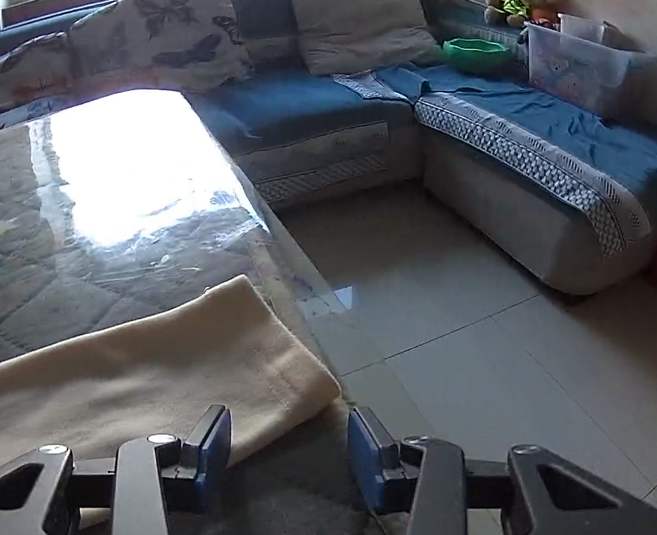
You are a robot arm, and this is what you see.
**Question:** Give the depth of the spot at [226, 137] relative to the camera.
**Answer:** about 1.337 meters

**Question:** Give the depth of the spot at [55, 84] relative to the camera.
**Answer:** about 1.459 meters

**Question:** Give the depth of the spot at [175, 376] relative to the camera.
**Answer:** about 0.191 meters

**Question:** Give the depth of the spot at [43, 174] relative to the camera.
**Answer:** about 0.361 meters

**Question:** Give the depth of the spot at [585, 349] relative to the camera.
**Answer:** about 1.106 meters

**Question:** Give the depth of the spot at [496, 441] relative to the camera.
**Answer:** about 0.903 meters

